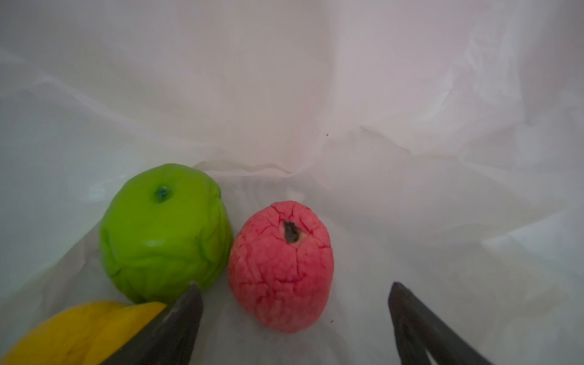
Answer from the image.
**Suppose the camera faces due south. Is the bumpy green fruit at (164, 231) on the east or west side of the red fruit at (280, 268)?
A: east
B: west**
A

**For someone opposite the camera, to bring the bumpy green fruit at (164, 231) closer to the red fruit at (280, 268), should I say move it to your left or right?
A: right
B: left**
B

